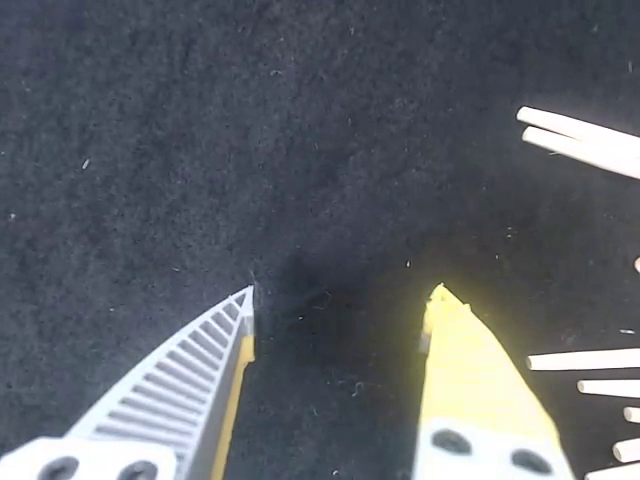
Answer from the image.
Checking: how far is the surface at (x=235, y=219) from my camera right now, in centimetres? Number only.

13.3

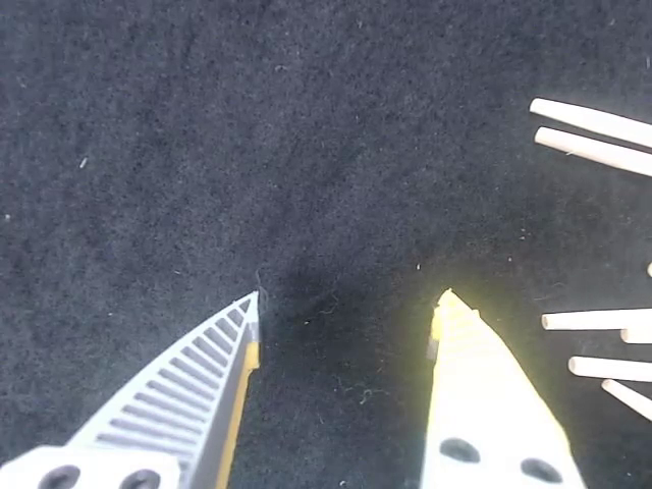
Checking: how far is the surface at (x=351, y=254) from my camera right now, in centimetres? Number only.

13.2

